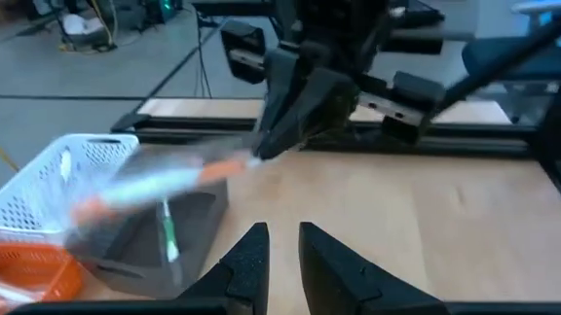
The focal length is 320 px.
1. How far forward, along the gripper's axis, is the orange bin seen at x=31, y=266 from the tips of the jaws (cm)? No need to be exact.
Around 24 cm
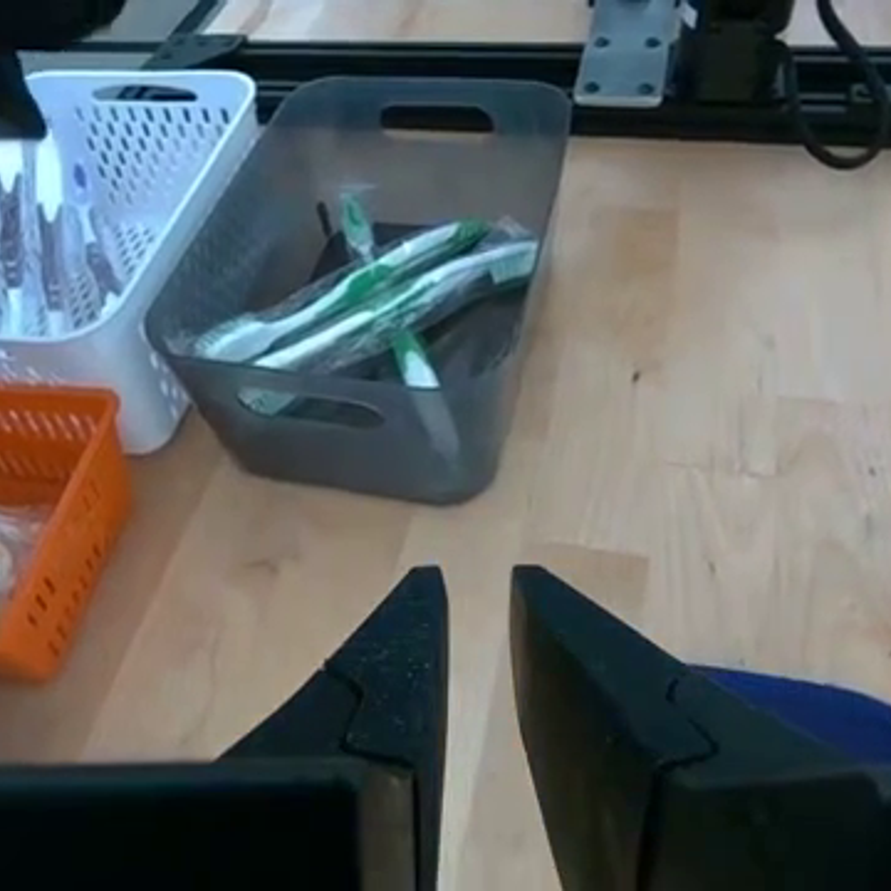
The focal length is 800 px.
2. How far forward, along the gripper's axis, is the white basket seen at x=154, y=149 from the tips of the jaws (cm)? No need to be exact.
Around 37 cm
